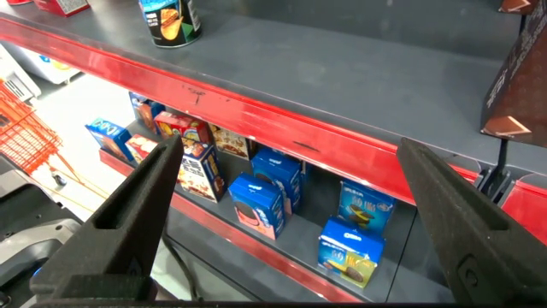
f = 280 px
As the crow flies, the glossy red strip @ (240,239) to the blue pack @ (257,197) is 15.9 cm.
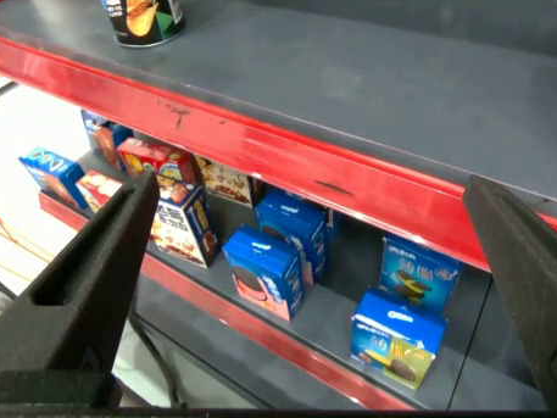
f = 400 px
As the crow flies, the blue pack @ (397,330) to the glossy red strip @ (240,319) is 27.0 cm.
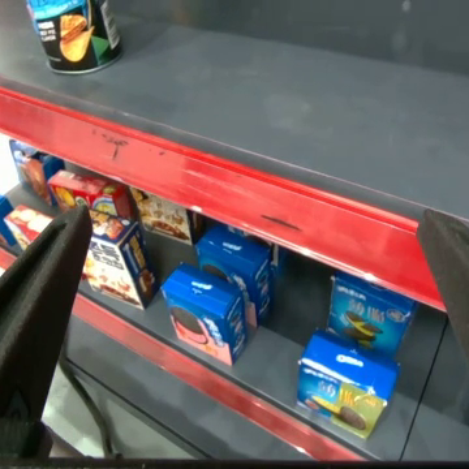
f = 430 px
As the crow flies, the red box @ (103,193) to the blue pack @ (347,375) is 46.8 cm.
